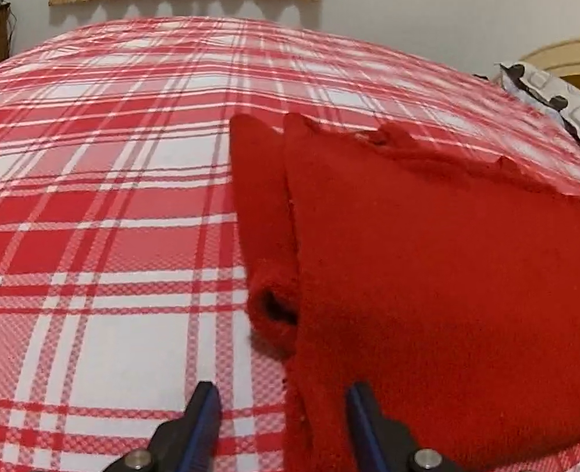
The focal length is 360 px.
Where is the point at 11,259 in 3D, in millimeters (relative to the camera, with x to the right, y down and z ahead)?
(-127, 4, 127)

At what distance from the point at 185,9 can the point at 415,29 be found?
3.813 feet

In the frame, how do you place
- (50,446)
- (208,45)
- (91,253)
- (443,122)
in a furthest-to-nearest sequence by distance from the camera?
(208,45) → (443,122) → (91,253) → (50,446)

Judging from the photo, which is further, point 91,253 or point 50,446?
point 91,253

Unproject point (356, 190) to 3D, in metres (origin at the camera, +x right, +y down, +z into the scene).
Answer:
(0.032, -0.023, 0.171)

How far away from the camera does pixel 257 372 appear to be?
0.108 meters

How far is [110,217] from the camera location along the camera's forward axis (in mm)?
157

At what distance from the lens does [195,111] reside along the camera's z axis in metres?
0.265

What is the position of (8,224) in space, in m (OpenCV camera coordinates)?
(-0.145, -0.014, 0.143)

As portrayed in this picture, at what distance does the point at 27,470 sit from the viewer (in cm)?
6.6

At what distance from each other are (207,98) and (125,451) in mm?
281

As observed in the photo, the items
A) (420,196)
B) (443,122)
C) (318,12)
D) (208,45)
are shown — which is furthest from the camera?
(318,12)

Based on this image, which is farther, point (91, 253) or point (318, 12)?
point (318, 12)

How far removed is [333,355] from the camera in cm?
10.6

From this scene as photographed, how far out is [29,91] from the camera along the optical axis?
0.288 metres

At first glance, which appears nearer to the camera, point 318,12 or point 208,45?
point 208,45

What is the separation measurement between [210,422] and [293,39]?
75.3cm

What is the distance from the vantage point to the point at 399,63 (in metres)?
0.719

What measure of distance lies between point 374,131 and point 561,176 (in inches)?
12.50

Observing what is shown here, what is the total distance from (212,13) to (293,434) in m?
1.875

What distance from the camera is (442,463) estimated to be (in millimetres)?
65

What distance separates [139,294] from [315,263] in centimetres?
6.7

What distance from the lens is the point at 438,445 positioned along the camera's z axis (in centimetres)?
9.0
